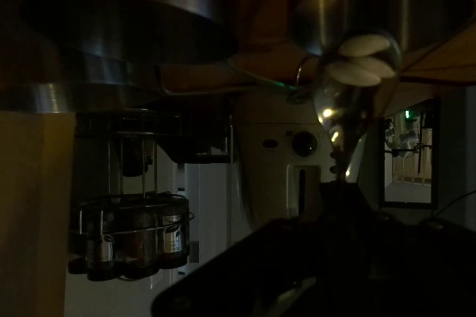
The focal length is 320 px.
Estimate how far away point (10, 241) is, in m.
0.257
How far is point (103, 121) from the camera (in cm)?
49.1
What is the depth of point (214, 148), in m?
0.623
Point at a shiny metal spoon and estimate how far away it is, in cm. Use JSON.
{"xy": [357, 77], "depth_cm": 13.2}
